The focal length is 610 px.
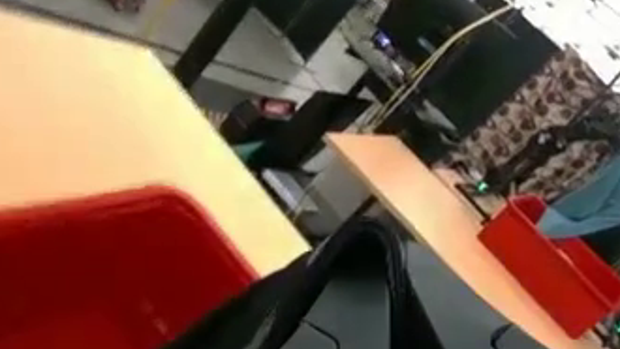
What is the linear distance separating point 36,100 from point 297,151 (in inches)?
79.70

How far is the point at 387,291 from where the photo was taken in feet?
0.275

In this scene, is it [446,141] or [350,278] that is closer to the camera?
[350,278]

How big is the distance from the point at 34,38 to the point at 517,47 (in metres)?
2.253

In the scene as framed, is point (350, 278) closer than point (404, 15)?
Yes

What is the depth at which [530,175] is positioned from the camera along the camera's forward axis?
9.035 feet

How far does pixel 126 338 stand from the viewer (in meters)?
0.754

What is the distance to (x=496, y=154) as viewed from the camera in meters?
2.874

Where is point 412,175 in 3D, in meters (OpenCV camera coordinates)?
(0.402, 0.004, 2.366)

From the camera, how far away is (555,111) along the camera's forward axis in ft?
9.178

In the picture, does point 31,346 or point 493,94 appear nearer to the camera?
point 31,346

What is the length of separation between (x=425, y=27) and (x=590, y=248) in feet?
4.371

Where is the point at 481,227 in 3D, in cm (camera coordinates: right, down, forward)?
(67.9, 21.1, 237.3)

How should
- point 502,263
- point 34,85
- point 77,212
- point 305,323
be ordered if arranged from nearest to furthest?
point 305,323 < point 77,212 < point 34,85 < point 502,263

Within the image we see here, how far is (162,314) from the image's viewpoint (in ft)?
2.406

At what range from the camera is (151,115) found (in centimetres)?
128.6

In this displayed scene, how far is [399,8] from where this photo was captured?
121.69 inches

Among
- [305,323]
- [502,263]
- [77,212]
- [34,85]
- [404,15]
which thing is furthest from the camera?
[404,15]

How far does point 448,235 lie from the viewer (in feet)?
6.847

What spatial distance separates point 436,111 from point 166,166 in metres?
1.910

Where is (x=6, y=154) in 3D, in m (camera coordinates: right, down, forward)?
(-0.446, -0.029, 0.904)

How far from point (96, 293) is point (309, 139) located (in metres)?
2.305
